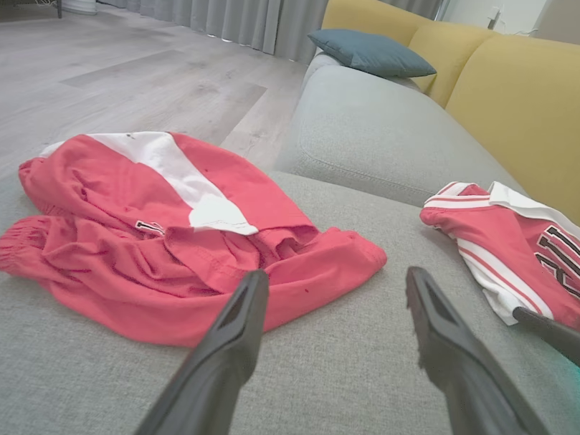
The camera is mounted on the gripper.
What is the distance between the camera and the blue cushion @ (x=371, y=53) (centimetres)?
=> 158.6 cm
What's the distance to the spot at (x=101, y=143) from the camera position (centimetres)?
=> 30.8 cm
What's the depth of the spot at (x=63, y=45) in this frame (centimetres)?
=> 204.9 cm
Let me know the depth of the spot at (x=315, y=148). Answer in centimetres.
=> 65.5 cm
